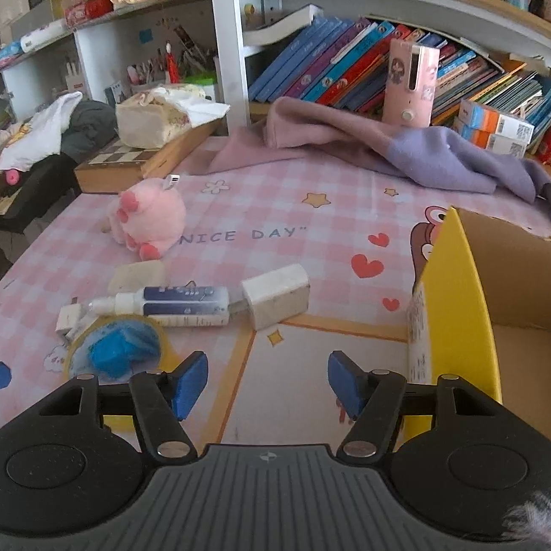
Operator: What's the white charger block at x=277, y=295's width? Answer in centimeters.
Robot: 5.2 cm
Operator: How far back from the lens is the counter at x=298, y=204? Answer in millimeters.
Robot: 383 mm
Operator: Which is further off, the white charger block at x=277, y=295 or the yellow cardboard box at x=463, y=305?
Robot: The white charger block
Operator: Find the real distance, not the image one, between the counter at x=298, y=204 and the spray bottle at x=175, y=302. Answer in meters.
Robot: 0.212 m
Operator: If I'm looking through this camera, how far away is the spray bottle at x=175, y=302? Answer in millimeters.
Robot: 240 mm
